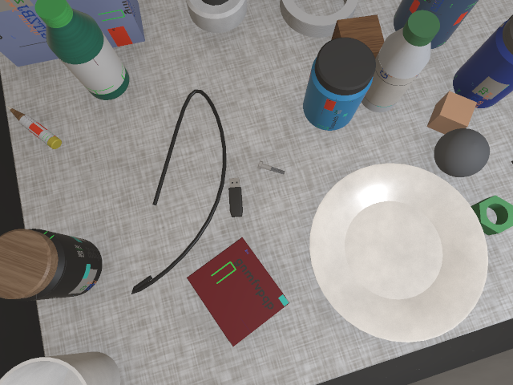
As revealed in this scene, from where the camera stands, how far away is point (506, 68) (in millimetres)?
384

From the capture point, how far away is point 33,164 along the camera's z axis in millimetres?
454

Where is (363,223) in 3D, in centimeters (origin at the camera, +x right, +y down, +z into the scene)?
(12.7, 3.7, 42.9)

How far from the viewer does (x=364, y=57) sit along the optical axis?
1.208 ft

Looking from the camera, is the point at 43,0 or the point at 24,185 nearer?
the point at 43,0

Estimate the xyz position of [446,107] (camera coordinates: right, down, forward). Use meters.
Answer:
(0.225, -0.101, 0.430)

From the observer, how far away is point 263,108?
469mm

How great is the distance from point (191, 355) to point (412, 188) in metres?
0.32

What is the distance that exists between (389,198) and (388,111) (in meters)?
0.12

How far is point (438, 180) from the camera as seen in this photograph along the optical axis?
1.395ft

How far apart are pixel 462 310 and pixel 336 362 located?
148mm

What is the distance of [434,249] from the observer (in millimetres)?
421

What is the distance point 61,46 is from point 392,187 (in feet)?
1.30

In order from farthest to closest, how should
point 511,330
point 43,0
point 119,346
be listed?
1. point 511,330
2. point 119,346
3. point 43,0

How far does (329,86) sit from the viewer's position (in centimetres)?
36.6

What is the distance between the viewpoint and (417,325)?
39.2 centimetres
